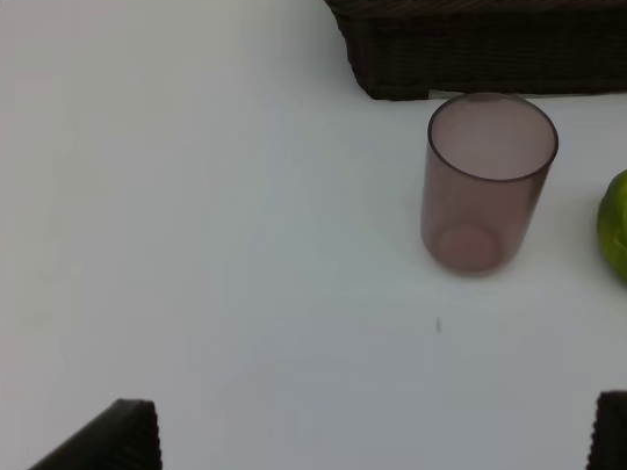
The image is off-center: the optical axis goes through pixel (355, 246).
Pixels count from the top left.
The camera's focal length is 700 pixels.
Where does the mauve cup lie, in centimeters, relative to the point between the gripper's closed fingertips? Use camera axes x right, y down, z forward.
7.4, -8.4, 27.1
